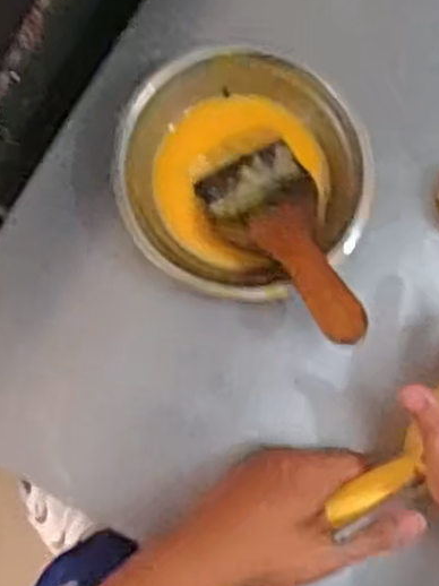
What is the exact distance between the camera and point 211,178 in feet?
1.955

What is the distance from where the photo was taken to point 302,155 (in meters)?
0.605

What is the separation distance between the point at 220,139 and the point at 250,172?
36 millimetres

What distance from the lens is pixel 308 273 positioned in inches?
21.45

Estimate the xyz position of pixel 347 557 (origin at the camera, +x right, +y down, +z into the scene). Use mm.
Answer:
(77, 158, 509)

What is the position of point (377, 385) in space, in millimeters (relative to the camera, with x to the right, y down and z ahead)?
(116, 68, 626)

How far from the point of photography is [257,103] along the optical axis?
23.81 inches

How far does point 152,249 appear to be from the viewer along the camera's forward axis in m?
0.565

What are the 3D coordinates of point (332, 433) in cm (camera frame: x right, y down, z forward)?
(7.9, 9.9, 60.3)

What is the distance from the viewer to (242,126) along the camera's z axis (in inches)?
23.87

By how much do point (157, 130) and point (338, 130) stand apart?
0.121 meters

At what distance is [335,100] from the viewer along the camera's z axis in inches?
22.89

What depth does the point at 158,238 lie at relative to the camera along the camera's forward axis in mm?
578

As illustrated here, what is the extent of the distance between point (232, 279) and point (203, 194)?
2.57 inches

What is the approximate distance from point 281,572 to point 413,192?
11.24 inches

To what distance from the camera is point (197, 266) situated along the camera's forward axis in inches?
22.85
